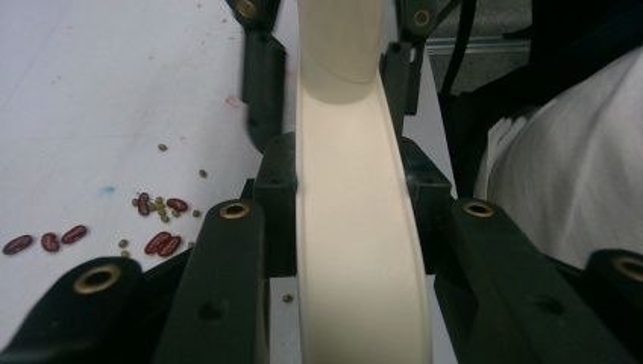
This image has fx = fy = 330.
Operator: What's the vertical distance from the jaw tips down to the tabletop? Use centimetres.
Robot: 9.1 cm
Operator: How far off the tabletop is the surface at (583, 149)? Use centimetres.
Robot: 2.5 cm
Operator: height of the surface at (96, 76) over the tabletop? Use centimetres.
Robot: 0.0 cm
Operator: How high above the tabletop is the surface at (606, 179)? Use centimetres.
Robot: 3.0 cm
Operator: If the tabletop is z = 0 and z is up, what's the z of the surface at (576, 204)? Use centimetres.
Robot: 1.7 cm
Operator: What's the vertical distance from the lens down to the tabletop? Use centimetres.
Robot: 18.2 cm
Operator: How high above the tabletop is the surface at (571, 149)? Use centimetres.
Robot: 2.0 cm
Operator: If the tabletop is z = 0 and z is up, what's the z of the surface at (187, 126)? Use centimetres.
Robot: 0.0 cm
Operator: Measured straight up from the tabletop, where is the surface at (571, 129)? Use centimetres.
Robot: 2.0 cm
